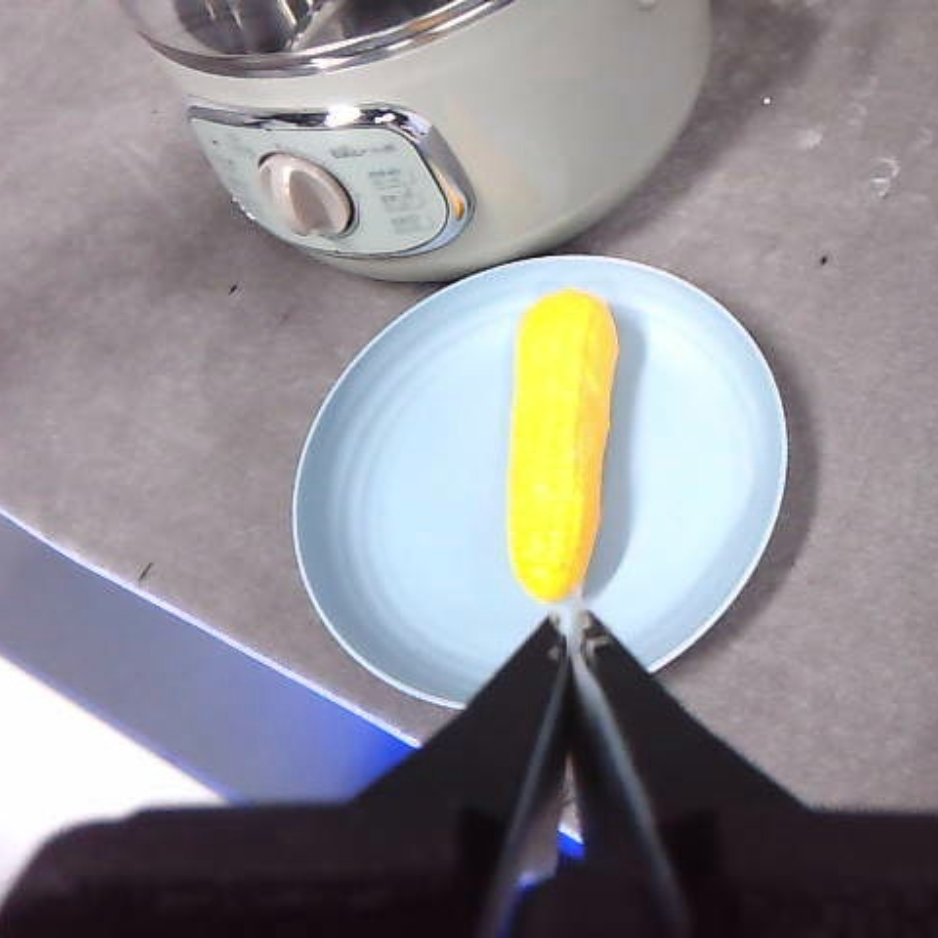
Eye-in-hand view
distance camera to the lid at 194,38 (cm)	36
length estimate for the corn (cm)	13
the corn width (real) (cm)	4
